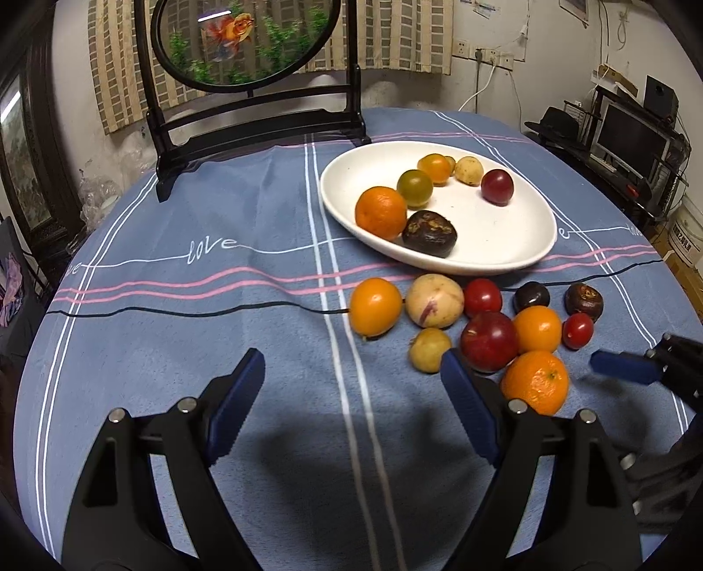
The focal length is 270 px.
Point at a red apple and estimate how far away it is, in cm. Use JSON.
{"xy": [488, 341], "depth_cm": 14.1}
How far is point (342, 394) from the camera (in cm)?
15.1
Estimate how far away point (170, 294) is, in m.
0.203
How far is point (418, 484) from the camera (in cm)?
11.1
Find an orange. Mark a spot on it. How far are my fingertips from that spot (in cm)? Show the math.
Where the fingertips would meet: at (350, 349), depth: about 13.1 cm
Orange: at (379, 213), depth: about 19.6 cm
Forward = object depth - fingertip depth = 19.6 - 13.1 = 6.5 cm
Right of the fingertips: about 2.2 cm
Down from the fingertips: about -8.3 cm
Straight-line distance = sqrt(forward^2 + right^2 + down^2) = sqrt(6.5^2 + 2.2^2 + (-8.3)^2) = 10.8 cm
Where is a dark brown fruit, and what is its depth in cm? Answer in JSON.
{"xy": [429, 232], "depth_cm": 20.5}
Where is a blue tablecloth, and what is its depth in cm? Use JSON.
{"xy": [197, 272], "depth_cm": 21.9}
